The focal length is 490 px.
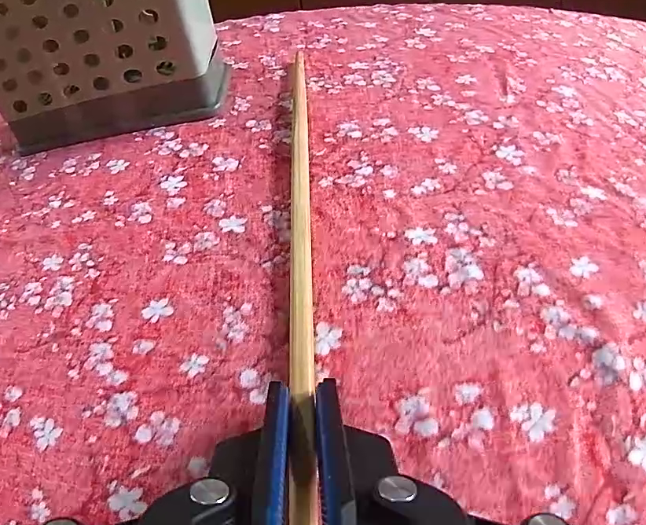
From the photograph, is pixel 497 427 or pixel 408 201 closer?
pixel 497 427

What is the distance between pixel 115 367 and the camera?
0.467 ft

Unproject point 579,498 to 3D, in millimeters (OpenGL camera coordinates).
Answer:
(67, -60, -102)

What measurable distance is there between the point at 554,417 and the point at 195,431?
3.93 inches

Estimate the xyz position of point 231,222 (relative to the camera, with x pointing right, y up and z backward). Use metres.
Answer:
(-0.034, 0.015, -0.179)

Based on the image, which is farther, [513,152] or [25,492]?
[513,152]

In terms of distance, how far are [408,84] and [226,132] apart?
0.095m

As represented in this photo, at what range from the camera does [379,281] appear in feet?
0.506

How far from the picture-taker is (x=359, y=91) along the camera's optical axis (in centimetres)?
23.2

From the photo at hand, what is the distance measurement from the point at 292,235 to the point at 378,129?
0.251 ft

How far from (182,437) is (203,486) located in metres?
0.053

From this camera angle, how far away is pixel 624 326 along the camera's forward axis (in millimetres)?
131

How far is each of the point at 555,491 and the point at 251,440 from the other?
0.078 meters

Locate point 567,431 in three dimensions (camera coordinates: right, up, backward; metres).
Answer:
(0.067, -0.045, -0.114)

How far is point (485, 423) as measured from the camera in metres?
0.120

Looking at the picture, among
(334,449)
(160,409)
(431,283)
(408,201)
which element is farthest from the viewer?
(408,201)

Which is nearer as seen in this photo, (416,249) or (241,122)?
(416,249)

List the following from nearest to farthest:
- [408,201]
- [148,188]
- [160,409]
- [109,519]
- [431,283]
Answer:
[109,519] → [160,409] → [431,283] → [408,201] → [148,188]

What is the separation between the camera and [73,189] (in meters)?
0.208

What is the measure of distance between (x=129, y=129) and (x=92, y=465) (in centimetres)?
17.4

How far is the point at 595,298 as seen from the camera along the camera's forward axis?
0.461 ft

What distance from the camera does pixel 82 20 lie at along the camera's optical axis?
0.602 ft

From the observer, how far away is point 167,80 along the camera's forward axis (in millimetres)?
215
